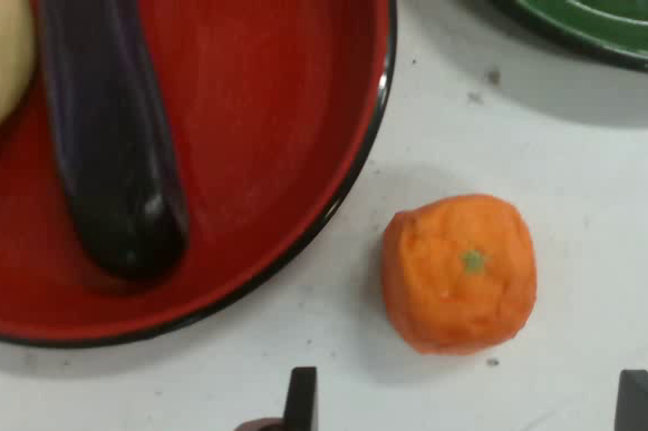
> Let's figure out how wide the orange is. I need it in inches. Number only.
2.2
